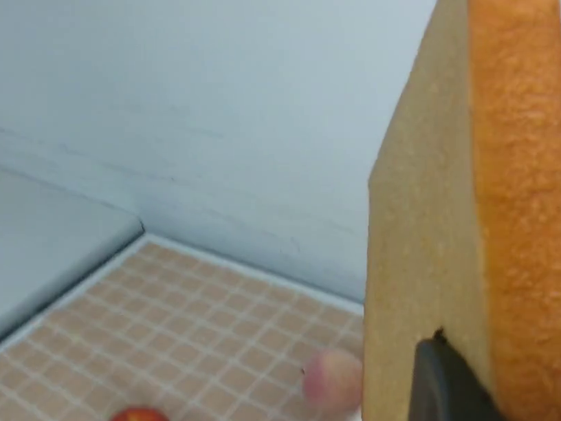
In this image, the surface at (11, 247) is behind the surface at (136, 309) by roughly 6.1 inches.
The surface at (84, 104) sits 39.0 inches from the camera.
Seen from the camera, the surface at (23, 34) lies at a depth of 38.2 inches.
